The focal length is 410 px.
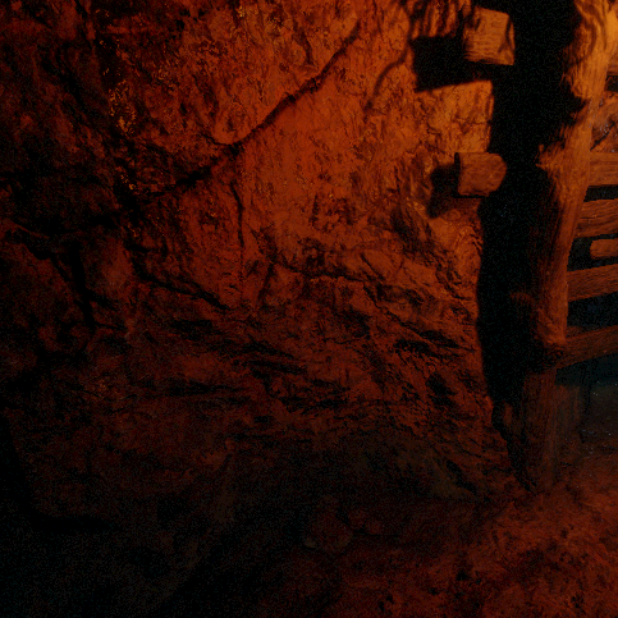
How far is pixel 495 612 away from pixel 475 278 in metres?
1.93

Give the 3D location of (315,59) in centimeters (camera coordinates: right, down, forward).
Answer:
(4, -136, 228)

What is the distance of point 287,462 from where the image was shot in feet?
9.58

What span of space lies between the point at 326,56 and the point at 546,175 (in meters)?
1.38

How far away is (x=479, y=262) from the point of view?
2670 mm

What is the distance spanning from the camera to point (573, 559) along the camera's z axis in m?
2.31

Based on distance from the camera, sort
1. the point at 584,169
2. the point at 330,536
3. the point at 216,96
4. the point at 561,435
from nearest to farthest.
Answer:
the point at 216,96 < the point at 584,169 < the point at 330,536 < the point at 561,435

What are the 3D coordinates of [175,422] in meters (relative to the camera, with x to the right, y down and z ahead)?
(-0.80, 0.69, 2.49)

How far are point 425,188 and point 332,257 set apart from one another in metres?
0.71

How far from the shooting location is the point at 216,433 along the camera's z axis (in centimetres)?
264

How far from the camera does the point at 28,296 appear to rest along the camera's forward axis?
2011mm

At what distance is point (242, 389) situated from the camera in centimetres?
269

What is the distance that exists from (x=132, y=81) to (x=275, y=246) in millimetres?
994

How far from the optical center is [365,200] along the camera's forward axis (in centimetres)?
254

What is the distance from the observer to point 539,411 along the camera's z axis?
2.61 metres

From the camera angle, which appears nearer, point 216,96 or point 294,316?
point 216,96

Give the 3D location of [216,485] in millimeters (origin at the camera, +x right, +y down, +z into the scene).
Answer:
(-578, 1119, 2582)

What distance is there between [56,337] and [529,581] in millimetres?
2881

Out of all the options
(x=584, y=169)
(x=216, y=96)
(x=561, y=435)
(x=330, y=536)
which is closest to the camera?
(x=216, y=96)

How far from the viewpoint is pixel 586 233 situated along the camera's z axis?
113 inches

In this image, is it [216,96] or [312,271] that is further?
[312,271]

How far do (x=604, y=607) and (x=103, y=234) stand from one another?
320cm
